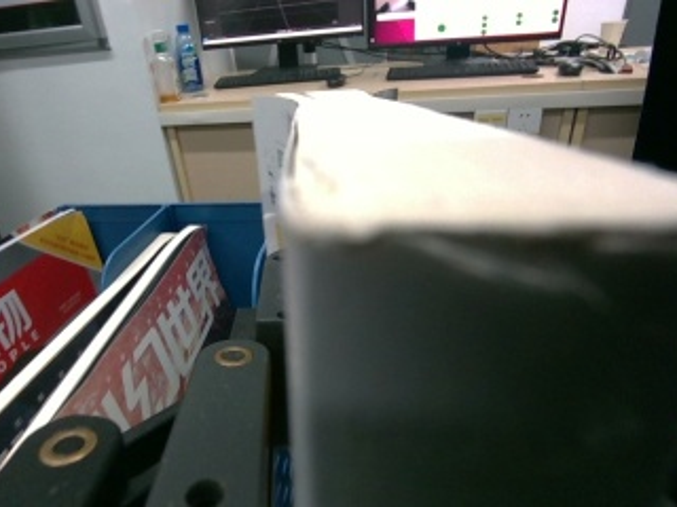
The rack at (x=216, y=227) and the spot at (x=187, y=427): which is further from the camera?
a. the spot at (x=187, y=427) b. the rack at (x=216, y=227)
b.
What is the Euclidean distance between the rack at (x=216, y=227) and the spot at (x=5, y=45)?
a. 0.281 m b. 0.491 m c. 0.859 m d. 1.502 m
d.
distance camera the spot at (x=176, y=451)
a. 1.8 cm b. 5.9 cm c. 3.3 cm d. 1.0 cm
b.
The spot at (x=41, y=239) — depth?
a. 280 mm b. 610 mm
a.
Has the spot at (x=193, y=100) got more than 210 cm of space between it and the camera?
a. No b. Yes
a.
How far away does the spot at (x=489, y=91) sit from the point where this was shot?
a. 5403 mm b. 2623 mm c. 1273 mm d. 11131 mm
c.
